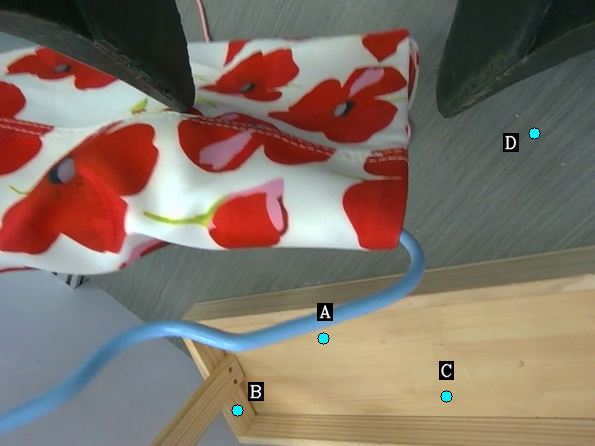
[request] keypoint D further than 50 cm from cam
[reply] nope
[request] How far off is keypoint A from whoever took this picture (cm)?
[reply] 48.7 cm
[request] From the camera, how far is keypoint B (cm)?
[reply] 55.1 cm
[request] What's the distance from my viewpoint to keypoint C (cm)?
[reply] 45.2 cm
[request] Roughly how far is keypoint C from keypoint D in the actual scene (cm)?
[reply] 29.8 cm
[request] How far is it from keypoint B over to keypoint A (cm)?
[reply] 17.4 cm
